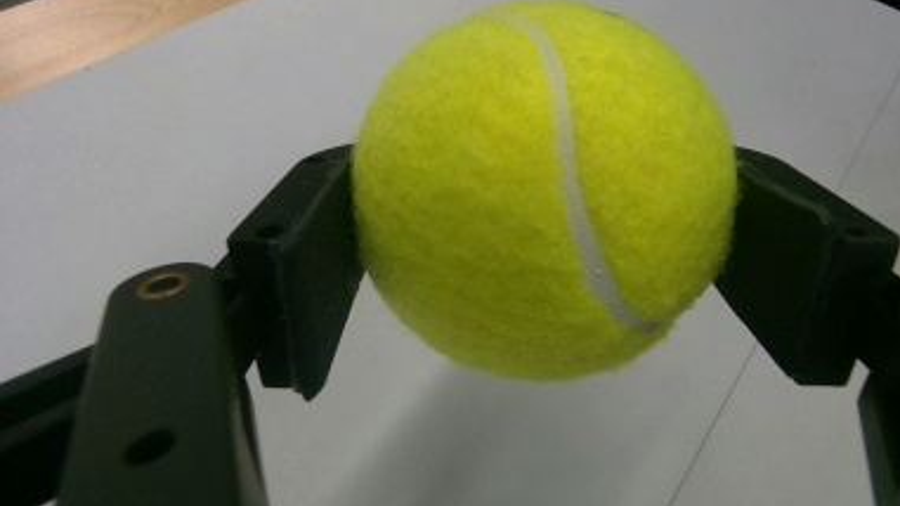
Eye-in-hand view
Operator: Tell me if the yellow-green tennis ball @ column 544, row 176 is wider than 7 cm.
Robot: No.
